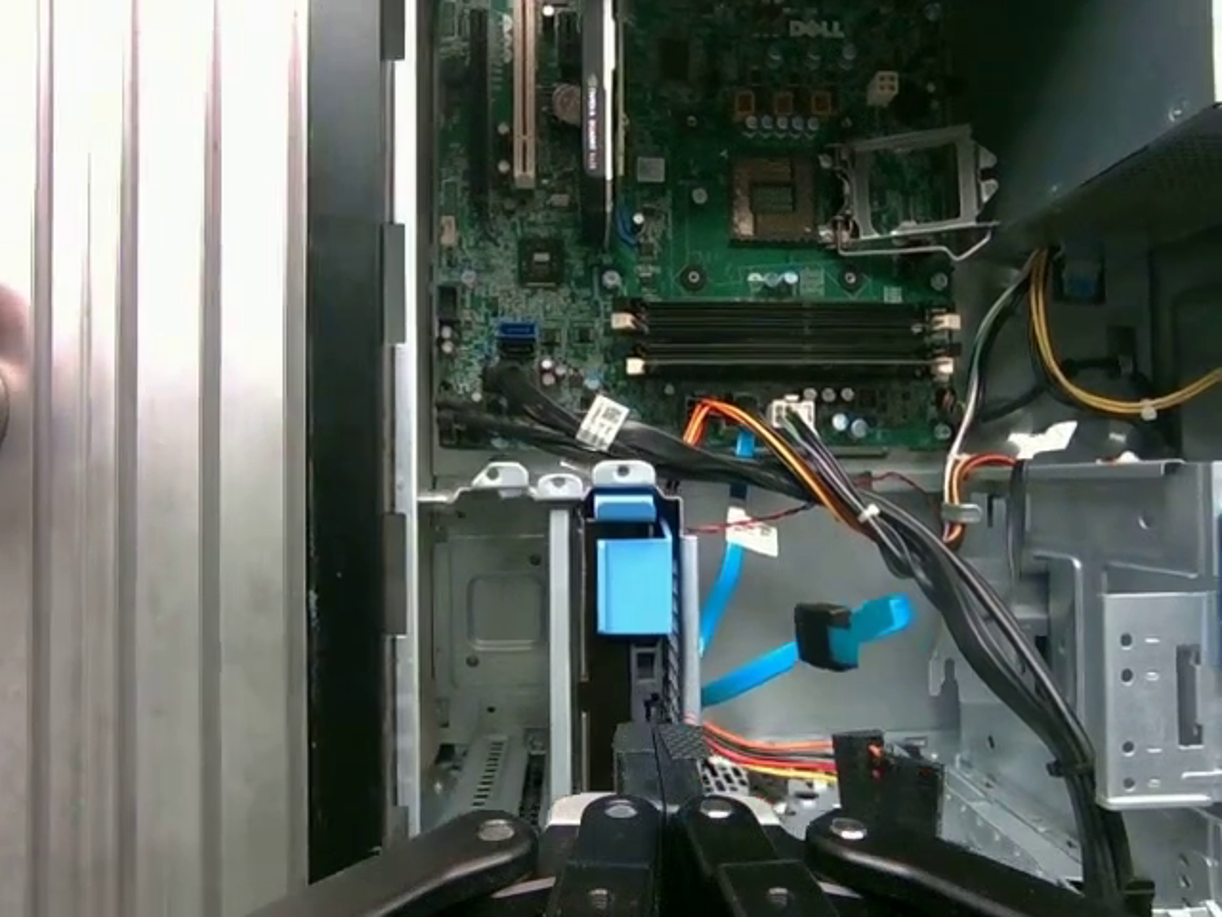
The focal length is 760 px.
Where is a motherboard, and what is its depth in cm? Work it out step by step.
Location: (701, 199)
Edge pixels: (438, 218), (977, 226)
Apparent span = √((977 − 438)² + (226 − 218)²) = 539 px
Physical span ≈ 24.2 cm
Distance from the camera = focal length × physical span / apparent span = 760 × 24.2 / 539 = 34.1 cm
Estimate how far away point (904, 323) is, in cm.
35.1
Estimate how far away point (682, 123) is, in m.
0.36
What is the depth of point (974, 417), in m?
0.35
